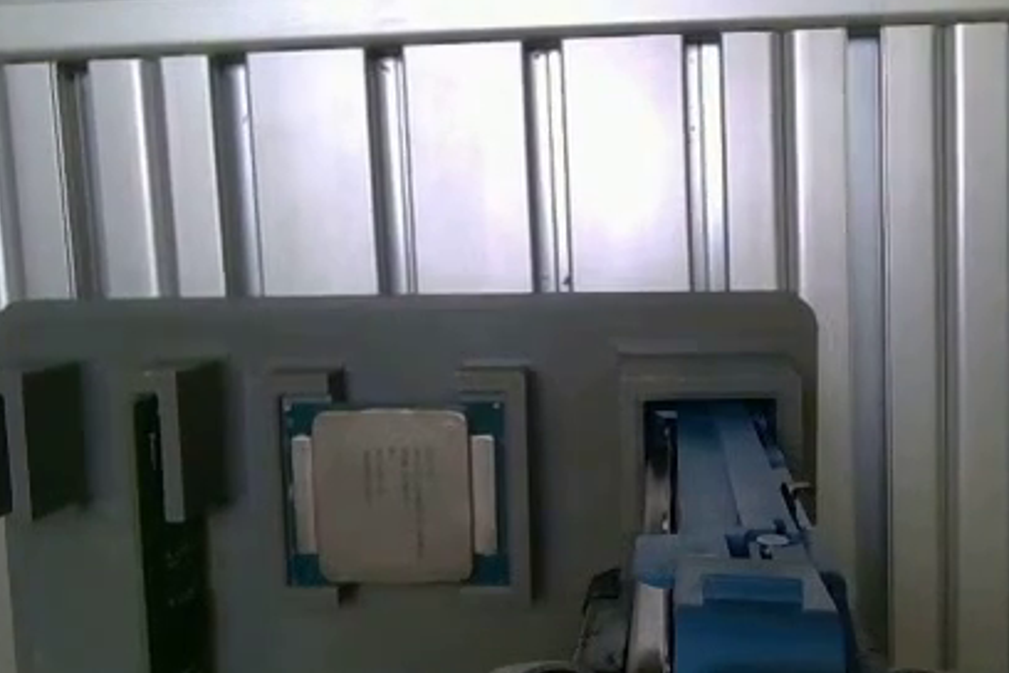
the small silver-white chip near (394, 471) real width (meters) = 0.036
the small silver-white chip near (394, 471) distance from lens (meters) = 0.228
